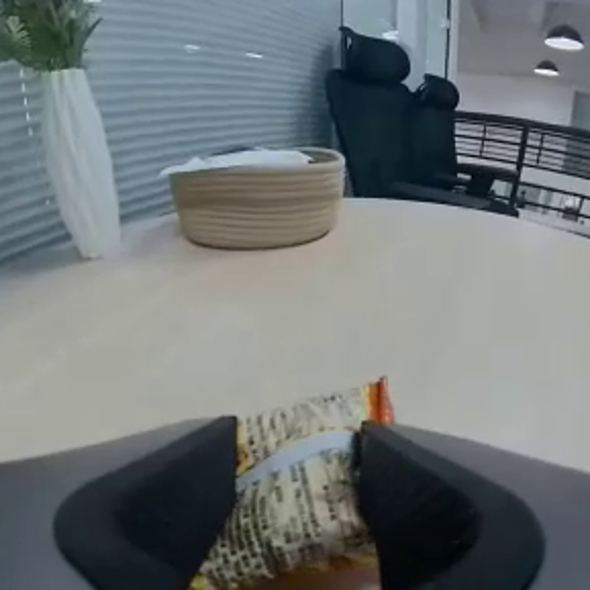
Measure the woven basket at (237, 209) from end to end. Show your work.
True size ≈ 18.5 cm
Endpoints: (181, 220), (341, 189)
Size in the image = √((341 − 181)² + (220 − 189)²) = 163 px
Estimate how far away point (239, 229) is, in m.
0.320
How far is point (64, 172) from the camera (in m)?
0.274
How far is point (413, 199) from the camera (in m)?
0.669
